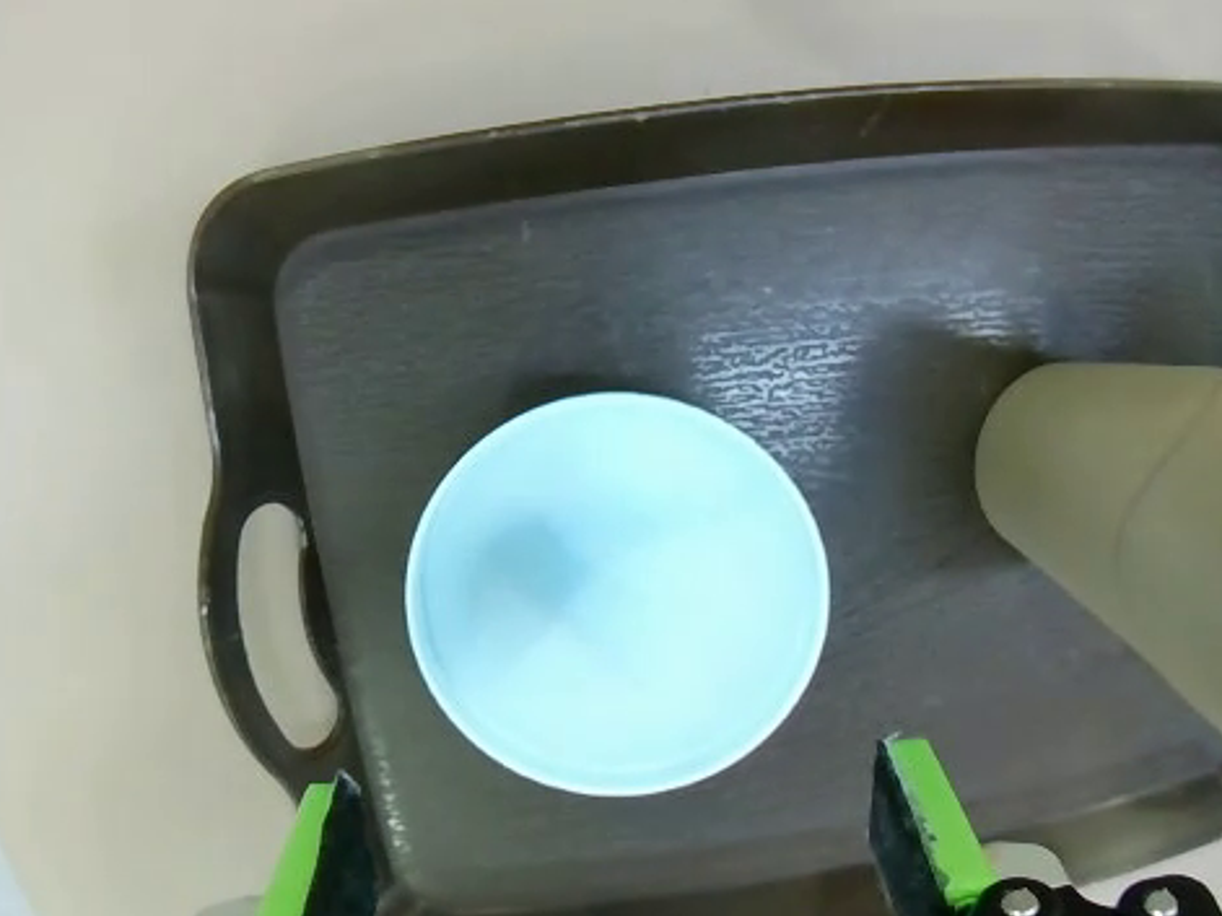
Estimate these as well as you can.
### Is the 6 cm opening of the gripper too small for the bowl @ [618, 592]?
Yes

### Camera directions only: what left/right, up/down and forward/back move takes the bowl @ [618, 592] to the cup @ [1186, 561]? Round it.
Right by 11 cm / up by 2 cm / back by 13 cm

